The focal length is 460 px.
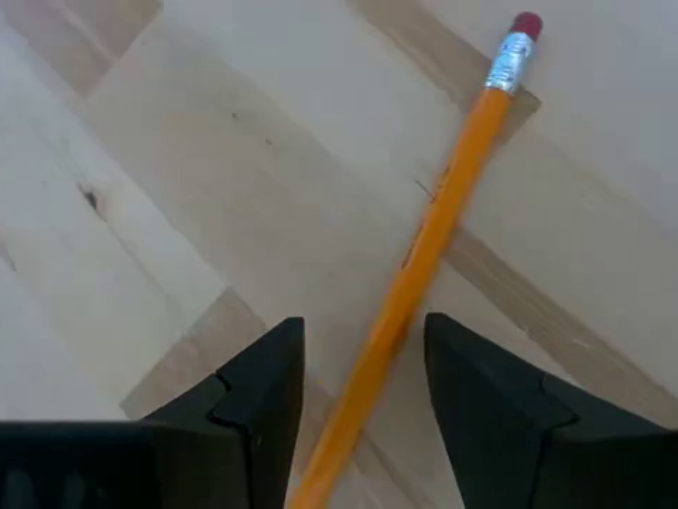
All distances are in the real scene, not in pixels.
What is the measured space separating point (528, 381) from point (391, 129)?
0.066 meters

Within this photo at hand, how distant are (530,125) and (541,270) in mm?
33

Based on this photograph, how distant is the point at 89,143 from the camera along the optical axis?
12.7 centimetres

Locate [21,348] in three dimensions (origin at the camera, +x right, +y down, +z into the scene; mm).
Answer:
(-91, 27, 127)

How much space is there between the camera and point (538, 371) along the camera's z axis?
7.6 cm

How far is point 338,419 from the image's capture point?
10.6cm

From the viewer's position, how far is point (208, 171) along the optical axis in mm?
120

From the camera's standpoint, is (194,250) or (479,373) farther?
(194,250)

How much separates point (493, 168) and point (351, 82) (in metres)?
0.041

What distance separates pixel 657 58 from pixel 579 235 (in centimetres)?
4.2

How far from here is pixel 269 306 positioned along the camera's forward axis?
0.114 meters

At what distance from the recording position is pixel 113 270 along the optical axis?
4.83 inches

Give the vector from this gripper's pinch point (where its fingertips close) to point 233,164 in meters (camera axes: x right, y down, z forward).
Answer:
(-0.034, -0.044, 0.009)

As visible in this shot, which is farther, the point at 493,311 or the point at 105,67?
the point at 105,67

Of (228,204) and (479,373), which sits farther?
(228,204)

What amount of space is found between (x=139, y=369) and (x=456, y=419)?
0.082 meters

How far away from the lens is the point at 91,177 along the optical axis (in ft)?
0.414

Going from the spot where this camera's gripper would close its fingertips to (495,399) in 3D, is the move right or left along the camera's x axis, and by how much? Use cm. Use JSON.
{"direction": "right", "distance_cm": 1.7}

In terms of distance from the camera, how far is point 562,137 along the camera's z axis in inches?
4.10

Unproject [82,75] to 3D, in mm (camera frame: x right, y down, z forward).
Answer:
(-74, -51, 129)

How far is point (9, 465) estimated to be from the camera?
0.113 feet

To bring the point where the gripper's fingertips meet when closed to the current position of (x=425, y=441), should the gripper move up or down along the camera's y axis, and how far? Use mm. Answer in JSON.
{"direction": "down", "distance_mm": 23}

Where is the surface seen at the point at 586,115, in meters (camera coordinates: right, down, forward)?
(0.055, -0.031, 0.104)

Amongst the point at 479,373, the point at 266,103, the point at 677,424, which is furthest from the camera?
the point at 266,103

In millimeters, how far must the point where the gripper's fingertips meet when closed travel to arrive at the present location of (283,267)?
27

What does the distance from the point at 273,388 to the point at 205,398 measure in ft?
0.035

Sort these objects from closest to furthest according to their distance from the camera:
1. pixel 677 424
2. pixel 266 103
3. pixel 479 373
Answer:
pixel 479 373
pixel 677 424
pixel 266 103
